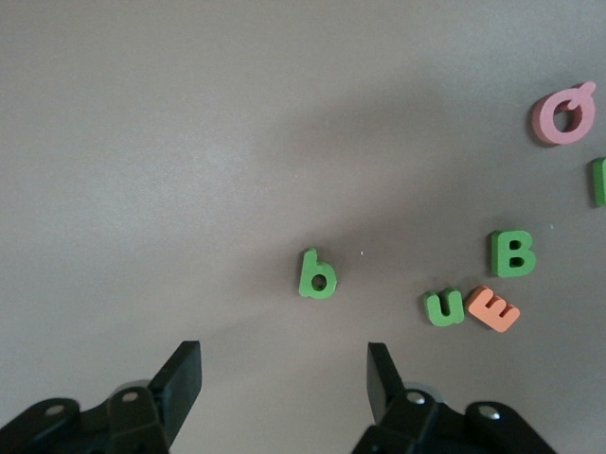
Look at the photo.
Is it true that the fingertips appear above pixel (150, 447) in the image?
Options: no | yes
yes
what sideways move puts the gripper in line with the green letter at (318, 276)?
right: 1.9 centimetres
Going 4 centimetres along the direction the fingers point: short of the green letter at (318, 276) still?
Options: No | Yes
Yes
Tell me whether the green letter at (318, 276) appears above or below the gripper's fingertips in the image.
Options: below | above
above
